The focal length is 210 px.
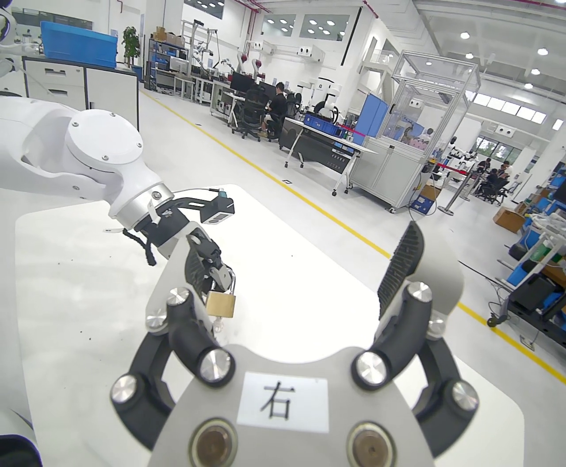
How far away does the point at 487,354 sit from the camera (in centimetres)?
136.3

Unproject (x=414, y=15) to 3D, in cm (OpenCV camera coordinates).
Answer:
(267.9, -441.6, 411.8)

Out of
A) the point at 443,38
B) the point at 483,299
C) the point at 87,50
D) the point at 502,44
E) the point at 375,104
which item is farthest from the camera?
the point at 375,104

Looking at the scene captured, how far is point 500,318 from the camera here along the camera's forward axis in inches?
59.28

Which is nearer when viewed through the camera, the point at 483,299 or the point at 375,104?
the point at 483,299

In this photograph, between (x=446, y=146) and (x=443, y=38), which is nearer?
(x=446, y=146)

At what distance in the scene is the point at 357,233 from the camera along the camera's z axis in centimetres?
238.6

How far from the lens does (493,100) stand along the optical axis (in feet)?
17.139

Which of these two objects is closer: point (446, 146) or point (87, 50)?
point (87, 50)

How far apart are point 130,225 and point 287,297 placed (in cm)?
31.6

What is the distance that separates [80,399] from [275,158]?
3.976m

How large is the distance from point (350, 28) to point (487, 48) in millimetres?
3345

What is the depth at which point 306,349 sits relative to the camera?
14.29 inches

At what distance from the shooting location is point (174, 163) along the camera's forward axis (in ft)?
8.635

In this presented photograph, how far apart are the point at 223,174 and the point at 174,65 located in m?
4.700

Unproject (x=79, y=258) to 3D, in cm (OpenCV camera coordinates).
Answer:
(-42.2, 7.4, 38.9)

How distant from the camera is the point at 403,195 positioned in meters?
3.106

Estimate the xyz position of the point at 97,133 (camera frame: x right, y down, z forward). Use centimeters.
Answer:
(-21.7, -10.0, 21.9)

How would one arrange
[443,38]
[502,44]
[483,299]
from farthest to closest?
[443,38] > [502,44] > [483,299]

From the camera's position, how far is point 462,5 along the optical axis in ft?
11.161

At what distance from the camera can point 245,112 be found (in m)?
4.685

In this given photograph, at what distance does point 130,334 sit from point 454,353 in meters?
1.826

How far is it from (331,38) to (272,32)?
6.151ft
